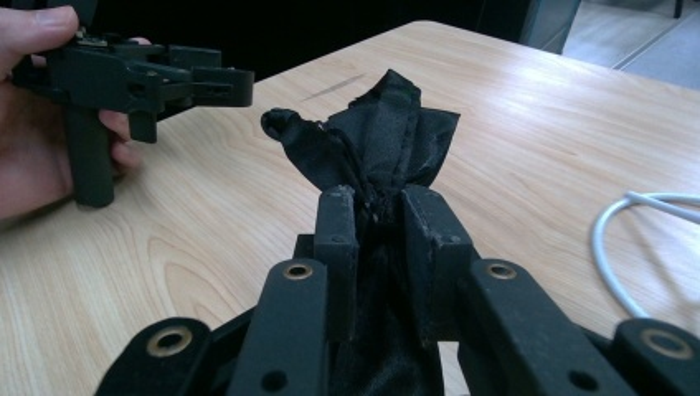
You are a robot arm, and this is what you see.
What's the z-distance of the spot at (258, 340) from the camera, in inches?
Around 2.1 inches.
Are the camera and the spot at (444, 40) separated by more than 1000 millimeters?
No.
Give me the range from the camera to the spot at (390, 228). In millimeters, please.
101 millimeters.
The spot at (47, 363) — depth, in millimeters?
178 millimeters or so.
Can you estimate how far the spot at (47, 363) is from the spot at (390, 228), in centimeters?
About 19.4 centimeters.
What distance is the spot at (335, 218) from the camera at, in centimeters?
It's 8.6 centimeters away.
